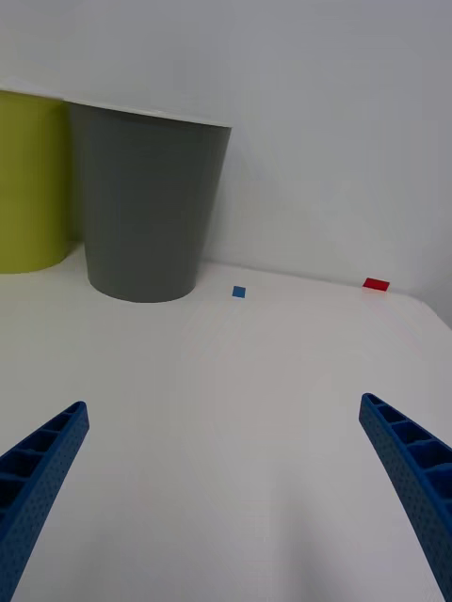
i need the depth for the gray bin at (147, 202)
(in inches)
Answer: About 17 inches.
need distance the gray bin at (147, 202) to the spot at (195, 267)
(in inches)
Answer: The distance is about 5 inches.
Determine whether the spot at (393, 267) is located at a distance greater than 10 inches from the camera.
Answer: yes
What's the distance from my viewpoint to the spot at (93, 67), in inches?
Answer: About 21 inches from the camera.
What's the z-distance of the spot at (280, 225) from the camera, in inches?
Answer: Looks like 25 inches.
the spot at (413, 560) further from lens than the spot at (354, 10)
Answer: no
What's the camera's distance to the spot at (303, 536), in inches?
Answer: It's 9 inches away.
